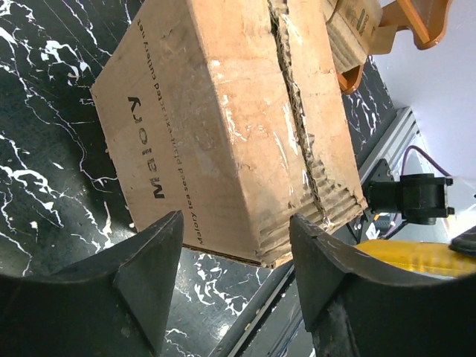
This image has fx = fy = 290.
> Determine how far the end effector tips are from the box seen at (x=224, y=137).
Around 41 mm, I'd say.
